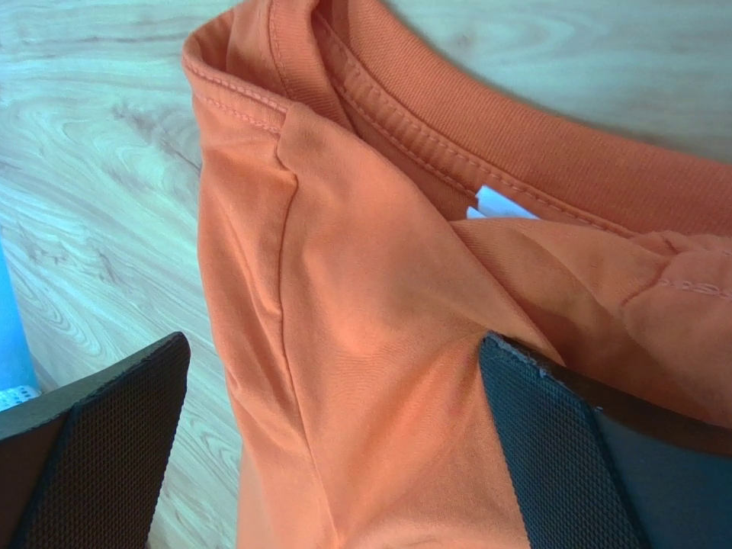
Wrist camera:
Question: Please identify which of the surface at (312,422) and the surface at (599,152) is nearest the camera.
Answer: The surface at (599,152).

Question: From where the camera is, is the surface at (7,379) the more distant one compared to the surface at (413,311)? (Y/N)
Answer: Y.

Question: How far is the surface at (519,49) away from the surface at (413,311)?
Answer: About 7.2 cm.

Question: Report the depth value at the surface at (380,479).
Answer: About 15.6 cm.

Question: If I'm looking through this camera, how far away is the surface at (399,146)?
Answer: About 14.7 cm.

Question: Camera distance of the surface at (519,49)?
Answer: About 12.3 cm.

